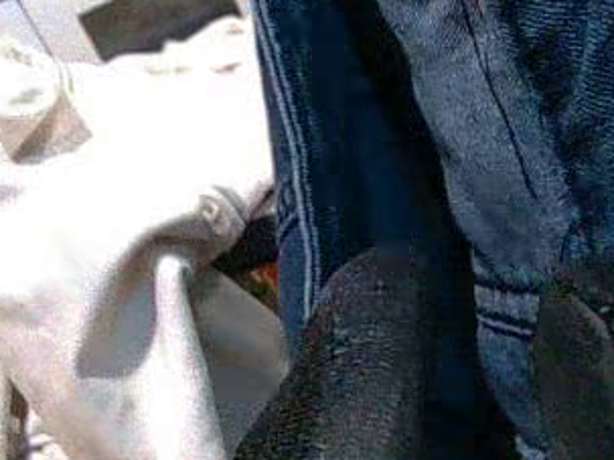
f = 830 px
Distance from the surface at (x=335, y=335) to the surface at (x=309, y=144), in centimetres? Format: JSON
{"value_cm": 9.7}
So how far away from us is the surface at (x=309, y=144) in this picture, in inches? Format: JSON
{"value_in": 6.6}
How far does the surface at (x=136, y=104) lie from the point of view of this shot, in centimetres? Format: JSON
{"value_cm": 44.3}
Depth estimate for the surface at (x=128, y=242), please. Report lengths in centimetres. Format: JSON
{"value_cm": 30.4}
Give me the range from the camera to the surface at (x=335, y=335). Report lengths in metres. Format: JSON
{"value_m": 0.075}
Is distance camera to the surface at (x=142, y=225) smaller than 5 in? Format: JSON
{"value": false}
